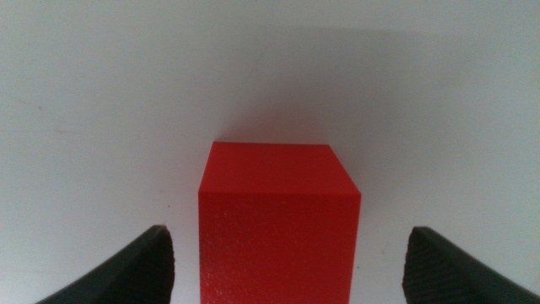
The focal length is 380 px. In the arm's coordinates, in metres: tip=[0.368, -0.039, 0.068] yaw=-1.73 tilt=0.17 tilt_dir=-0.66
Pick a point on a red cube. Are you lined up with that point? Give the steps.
Red cube: pixel (278, 228)
Where the gripper would land: (287, 256)
Offset right in the image ≈ -0.003 m
Offset up in the image ≈ 0.012 m
Image right, in the arm's axes = (cos(yaw), sin(yaw)) = (cos(-1.73), sin(-1.73)) = (-0.159, -0.987)
Image up, in the arm's axes = (-sin(yaw), cos(yaw)) = (0.987, -0.159)
Move = offset right × image right + offset up × image up = -0.003 × (-0.159, -0.987) + 0.012 × (0.987, -0.159) = (0.012, 0.001) m
Goal = tip + move = (0.368, -0.039) + (0.012, 0.001) = (0.380, -0.038) m
Length of the move = √(0.012² + 0.001²) = 0.012 m
Lined up (within 0.02 m)? 0.012 < 0.02, so yes
